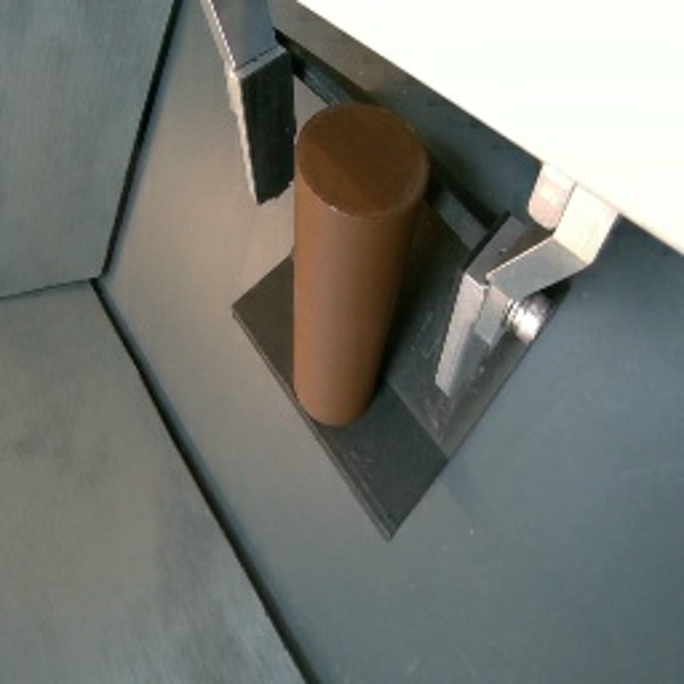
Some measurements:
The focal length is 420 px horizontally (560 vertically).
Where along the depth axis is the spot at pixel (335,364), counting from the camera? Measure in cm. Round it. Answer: ~16 centimetres
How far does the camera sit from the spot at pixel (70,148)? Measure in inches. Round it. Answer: ~12 inches
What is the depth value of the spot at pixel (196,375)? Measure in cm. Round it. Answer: ~30 centimetres
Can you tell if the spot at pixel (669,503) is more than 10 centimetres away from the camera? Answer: yes
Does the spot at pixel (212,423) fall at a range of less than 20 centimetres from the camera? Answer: no
